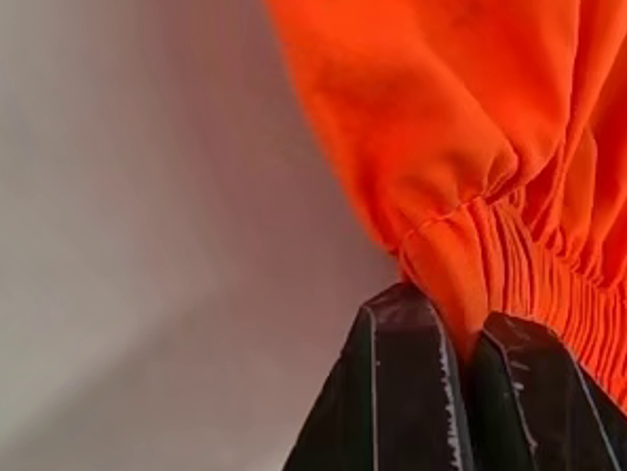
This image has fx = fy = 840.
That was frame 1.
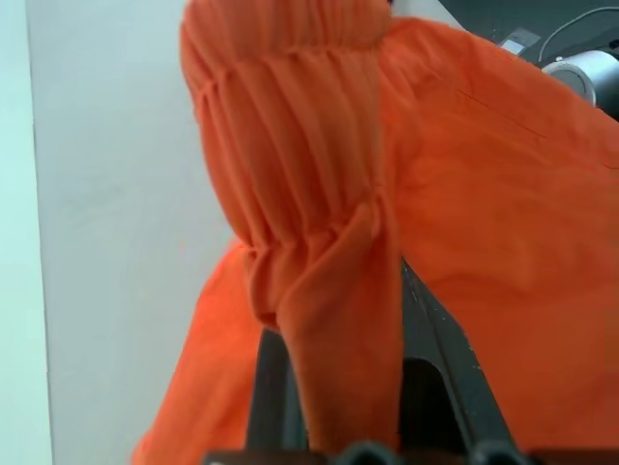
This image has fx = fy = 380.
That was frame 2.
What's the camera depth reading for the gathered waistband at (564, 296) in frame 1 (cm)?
11.6
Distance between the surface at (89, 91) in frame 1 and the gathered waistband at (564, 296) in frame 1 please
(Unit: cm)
6.8
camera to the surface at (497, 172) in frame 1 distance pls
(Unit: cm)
9.7
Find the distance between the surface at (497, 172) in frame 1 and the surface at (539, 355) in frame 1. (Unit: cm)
2.8
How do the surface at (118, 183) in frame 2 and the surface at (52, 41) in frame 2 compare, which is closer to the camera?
surface at (118, 183) in frame 2
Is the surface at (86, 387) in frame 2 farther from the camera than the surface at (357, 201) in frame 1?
Yes
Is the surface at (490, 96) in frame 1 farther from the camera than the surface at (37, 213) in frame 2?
No
